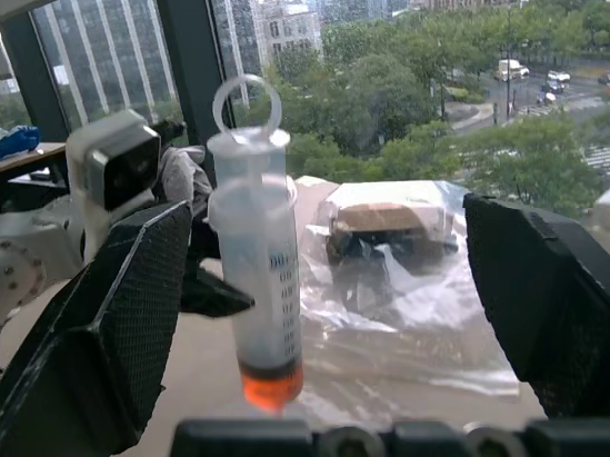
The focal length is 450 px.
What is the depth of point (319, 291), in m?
0.488
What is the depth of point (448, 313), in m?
0.417
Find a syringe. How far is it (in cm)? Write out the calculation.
Location: (252, 201)
Edge pixels: (220, 245), (296, 241)
Apparent size = sqrt((296 - 220)**2 + (245 - 241)**2) = 76 px
True size ~ 4.1 cm
Distance = focal length * true size / apparent size = 450 * 4.1 / 76 = 24.3 cm
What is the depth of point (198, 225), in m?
0.272
